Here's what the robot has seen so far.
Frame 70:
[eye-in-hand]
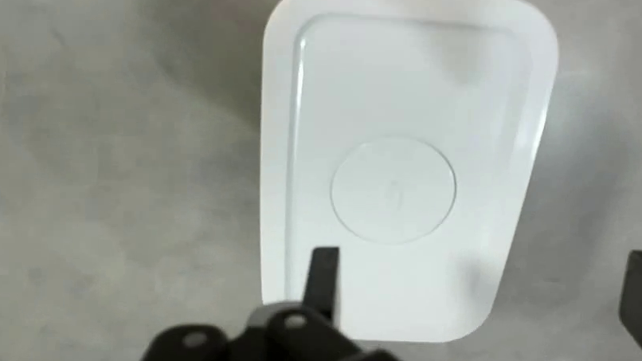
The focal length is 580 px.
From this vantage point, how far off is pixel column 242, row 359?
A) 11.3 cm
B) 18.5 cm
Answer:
A
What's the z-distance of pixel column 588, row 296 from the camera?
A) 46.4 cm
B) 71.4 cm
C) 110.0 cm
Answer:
A
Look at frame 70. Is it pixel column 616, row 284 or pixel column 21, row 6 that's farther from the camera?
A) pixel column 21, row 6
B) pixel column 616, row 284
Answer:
B
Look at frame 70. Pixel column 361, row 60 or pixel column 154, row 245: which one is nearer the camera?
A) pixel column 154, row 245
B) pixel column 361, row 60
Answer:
B
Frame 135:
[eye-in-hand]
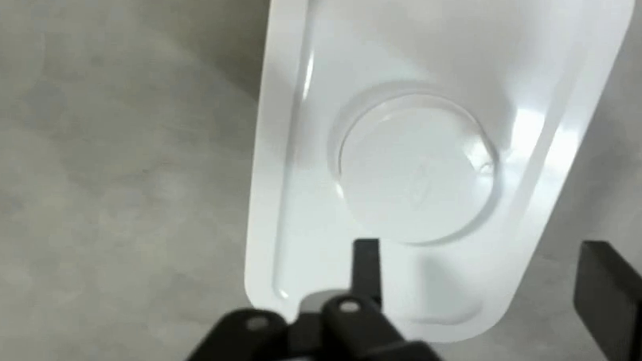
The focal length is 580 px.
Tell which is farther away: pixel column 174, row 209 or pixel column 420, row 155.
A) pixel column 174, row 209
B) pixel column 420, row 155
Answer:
A
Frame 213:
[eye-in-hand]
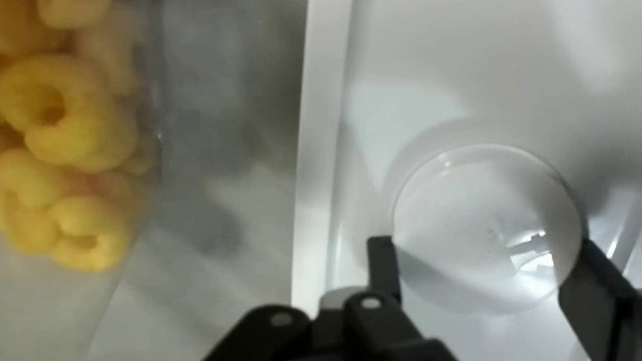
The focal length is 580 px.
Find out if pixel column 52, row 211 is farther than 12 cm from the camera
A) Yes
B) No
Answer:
A
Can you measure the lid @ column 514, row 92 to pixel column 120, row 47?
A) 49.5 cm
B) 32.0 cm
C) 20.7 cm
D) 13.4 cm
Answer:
D
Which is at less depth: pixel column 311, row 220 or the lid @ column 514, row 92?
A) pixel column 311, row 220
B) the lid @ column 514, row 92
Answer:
B
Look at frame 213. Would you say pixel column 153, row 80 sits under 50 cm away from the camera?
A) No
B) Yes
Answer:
B
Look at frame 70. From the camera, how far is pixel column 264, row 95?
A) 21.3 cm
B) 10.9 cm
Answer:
A
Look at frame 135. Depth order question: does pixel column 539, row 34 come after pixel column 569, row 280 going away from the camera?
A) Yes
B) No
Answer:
B
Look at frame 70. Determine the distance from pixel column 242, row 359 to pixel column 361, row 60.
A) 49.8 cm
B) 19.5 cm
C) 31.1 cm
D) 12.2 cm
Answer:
D
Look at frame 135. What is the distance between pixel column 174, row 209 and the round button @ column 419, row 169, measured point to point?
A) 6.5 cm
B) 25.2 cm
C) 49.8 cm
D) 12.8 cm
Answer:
B
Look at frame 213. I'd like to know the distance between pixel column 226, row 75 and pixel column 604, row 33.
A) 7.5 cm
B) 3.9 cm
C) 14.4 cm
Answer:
C
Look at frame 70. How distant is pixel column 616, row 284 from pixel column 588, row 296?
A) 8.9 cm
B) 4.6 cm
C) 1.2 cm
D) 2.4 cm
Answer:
D
